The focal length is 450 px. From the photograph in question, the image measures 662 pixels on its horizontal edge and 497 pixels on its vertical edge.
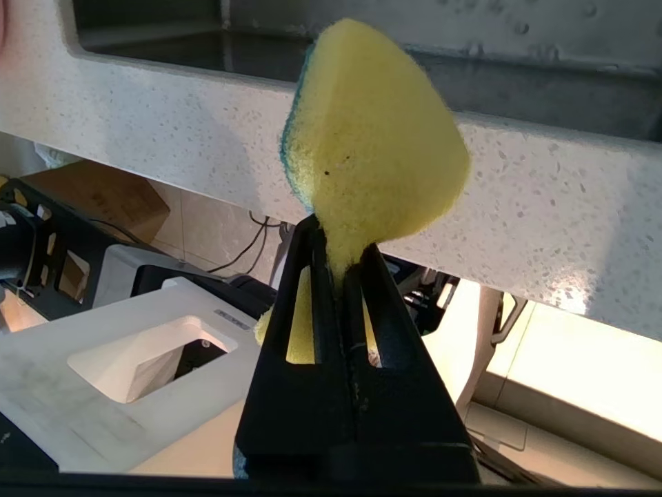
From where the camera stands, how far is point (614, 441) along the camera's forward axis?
123.1 centimetres

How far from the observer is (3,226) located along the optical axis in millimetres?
502

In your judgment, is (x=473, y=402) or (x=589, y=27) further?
(x=473, y=402)

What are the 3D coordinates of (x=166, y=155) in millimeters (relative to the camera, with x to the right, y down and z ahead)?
(-145, -82, 380)

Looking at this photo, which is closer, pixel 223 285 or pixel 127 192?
pixel 223 285

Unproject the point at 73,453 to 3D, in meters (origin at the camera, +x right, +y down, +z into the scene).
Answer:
(-0.134, 0.107, 0.219)

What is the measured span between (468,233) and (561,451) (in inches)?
48.18

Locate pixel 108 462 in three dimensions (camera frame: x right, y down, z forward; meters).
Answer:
(-0.118, 0.113, 0.224)

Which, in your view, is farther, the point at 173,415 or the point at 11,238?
the point at 11,238

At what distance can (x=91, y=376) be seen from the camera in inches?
12.33

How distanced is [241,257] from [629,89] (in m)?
1.37

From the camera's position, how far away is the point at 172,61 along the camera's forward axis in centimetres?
36.5

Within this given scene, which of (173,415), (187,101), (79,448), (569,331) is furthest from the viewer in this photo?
(569,331)

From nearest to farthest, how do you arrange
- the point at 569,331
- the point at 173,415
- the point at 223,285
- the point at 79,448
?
1. the point at 79,448
2. the point at 173,415
3. the point at 223,285
4. the point at 569,331

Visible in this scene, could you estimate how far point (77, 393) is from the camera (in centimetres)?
26.0

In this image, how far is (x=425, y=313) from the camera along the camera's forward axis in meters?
1.11

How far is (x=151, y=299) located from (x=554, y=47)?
427mm

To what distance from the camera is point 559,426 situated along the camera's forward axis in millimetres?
1284

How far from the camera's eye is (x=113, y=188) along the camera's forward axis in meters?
1.54

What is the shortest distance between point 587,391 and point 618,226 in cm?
117.1

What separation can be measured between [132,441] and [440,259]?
220 millimetres

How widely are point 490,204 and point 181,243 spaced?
1.62 meters

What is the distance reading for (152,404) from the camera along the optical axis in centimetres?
28.0
